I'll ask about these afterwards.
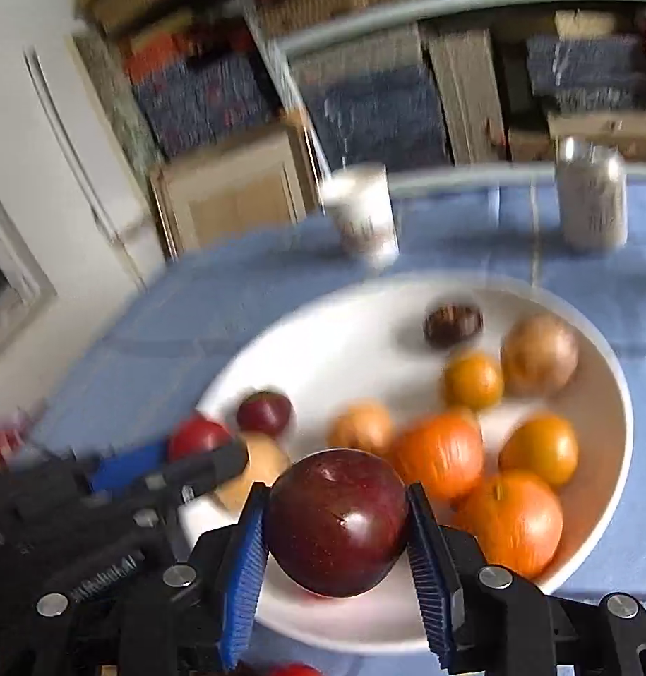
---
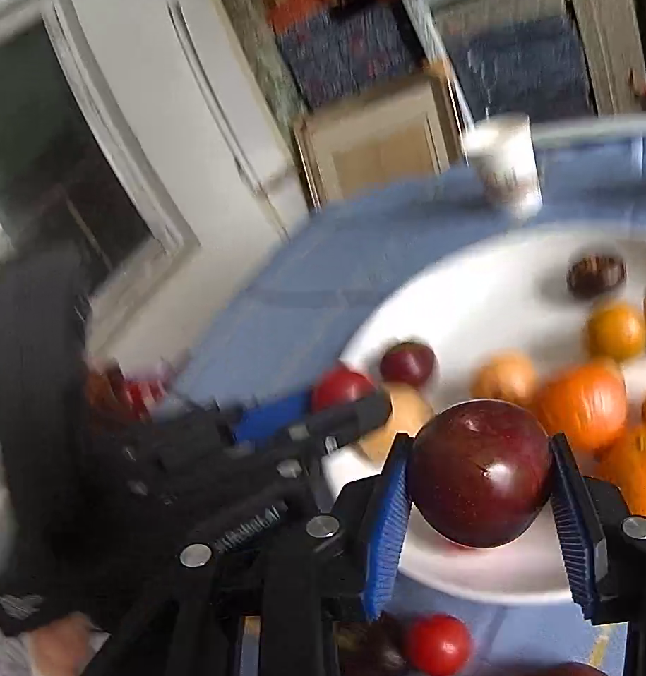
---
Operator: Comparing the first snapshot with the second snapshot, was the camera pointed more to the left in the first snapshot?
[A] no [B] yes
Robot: [A] no
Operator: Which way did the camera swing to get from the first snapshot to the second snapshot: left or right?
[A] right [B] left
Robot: [B] left
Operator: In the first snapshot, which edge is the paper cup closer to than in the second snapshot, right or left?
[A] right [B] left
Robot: [B] left
